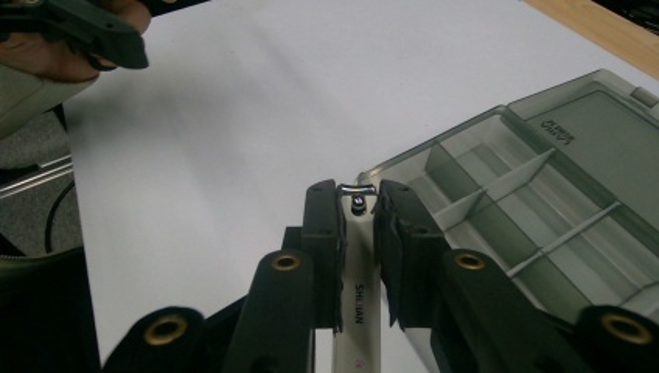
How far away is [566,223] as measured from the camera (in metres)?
0.240

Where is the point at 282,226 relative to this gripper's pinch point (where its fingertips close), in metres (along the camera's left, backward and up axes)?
(0.043, -0.138, -0.023)

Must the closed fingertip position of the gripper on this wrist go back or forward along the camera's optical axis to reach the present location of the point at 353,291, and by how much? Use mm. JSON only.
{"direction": "back", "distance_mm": 26}

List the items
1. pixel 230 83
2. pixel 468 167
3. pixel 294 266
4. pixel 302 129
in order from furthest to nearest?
1. pixel 230 83
2. pixel 302 129
3. pixel 468 167
4. pixel 294 266

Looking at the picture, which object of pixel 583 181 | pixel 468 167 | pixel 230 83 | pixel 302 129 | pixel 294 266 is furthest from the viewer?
pixel 230 83

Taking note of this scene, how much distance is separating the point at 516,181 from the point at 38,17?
0.296m

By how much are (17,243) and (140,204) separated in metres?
1.059

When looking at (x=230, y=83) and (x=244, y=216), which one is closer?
(x=244, y=216)

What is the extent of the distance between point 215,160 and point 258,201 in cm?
5.8

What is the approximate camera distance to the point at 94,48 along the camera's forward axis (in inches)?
6.56

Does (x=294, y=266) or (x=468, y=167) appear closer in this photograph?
(x=294, y=266)

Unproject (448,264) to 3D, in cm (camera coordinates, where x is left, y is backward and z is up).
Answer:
(-2.4, -6.7, -1.6)

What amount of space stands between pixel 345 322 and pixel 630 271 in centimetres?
23.6

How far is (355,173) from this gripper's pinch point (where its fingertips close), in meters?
0.162

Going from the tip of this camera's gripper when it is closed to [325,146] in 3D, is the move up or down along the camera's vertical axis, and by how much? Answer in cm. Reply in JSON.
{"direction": "up", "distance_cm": 4.0}

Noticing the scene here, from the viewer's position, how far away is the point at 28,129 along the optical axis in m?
1.214

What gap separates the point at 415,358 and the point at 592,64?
0.328 meters

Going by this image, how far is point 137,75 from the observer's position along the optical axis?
34.7cm

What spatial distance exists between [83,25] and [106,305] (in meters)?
0.172

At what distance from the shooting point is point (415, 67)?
1.107 feet

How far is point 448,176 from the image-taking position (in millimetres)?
239

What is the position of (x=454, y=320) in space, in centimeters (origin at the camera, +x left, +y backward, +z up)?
(-2.4, -6.4, -2.6)

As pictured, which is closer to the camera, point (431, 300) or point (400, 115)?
point (431, 300)

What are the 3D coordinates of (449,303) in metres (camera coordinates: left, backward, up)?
(-0.023, -0.064, -0.022)

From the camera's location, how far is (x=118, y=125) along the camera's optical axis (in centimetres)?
31.2

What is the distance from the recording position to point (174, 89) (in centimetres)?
33.4

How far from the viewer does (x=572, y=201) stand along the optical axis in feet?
0.764
